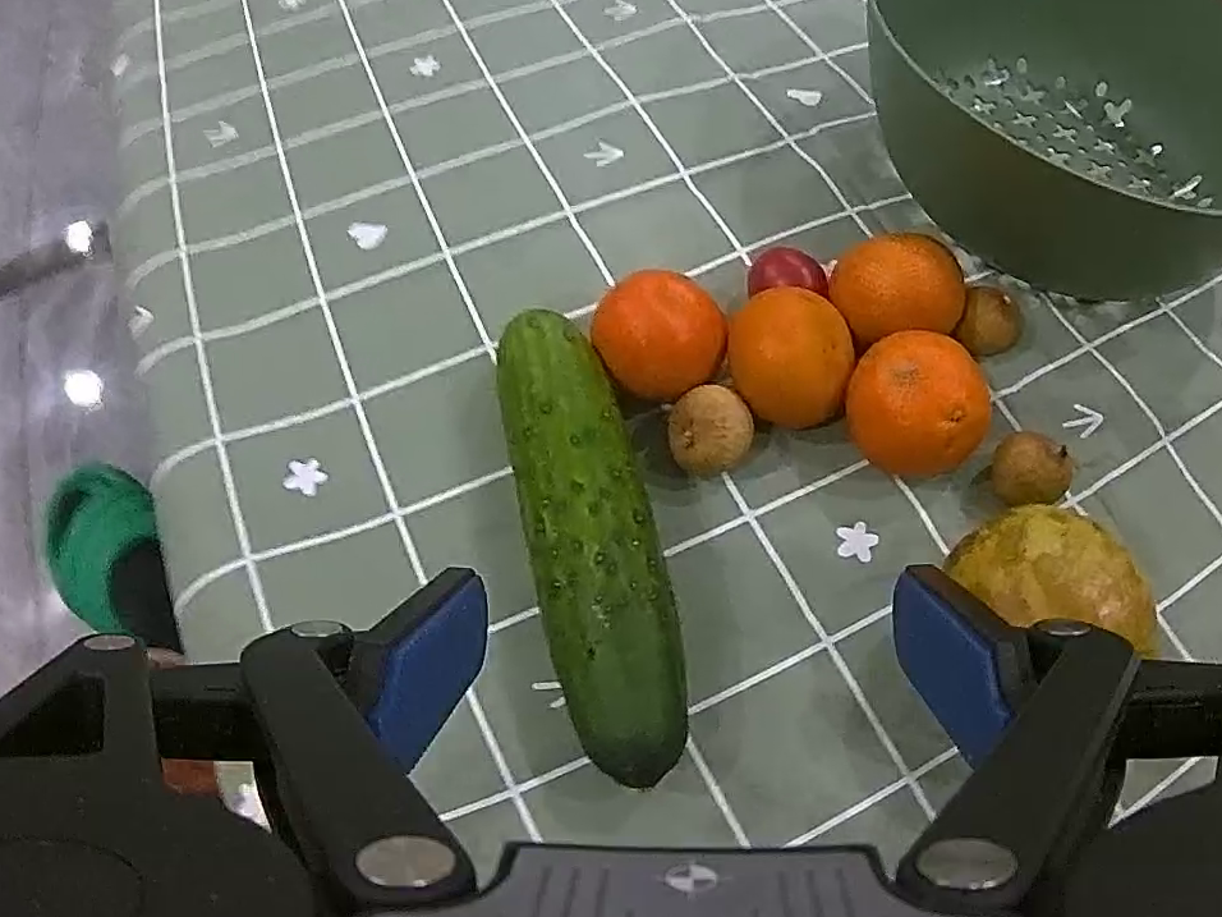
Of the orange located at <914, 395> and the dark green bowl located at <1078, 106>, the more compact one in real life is the orange.
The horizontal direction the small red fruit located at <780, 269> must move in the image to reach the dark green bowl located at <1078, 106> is right.
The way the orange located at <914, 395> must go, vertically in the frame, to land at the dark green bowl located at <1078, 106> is up.
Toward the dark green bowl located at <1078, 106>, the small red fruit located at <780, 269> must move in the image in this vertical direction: up.
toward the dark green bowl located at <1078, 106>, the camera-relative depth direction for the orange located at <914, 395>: farther
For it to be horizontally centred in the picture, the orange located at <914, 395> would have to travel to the left.
